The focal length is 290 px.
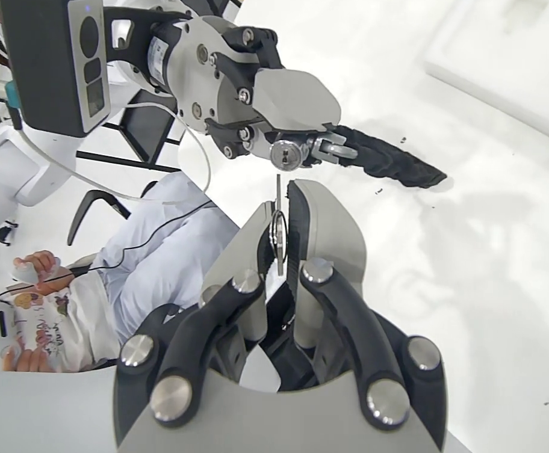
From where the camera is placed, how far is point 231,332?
0.08 meters

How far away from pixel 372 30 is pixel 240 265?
1.615 ft

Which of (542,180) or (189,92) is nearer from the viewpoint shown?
(189,92)

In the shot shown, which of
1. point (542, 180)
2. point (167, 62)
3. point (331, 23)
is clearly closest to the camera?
point (167, 62)

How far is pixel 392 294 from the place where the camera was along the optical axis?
1.380 feet

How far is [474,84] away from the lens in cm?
31.7

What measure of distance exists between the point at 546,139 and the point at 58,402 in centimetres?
63.1

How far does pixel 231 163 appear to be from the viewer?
60.8 centimetres

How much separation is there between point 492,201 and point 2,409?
57.1 centimetres

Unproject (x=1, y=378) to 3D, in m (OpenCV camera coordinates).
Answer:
(-0.275, 0.154, 0.292)

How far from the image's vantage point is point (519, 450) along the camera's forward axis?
1.074 ft

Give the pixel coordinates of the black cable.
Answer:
(390, 162)

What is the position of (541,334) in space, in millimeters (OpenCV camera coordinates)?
(315, 130, 317)

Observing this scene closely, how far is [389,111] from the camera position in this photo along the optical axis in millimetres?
414

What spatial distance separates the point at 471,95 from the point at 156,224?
2.677 ft

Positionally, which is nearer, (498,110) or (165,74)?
(165,74)

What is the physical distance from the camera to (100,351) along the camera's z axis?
0.84 metres

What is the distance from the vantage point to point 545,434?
312mm
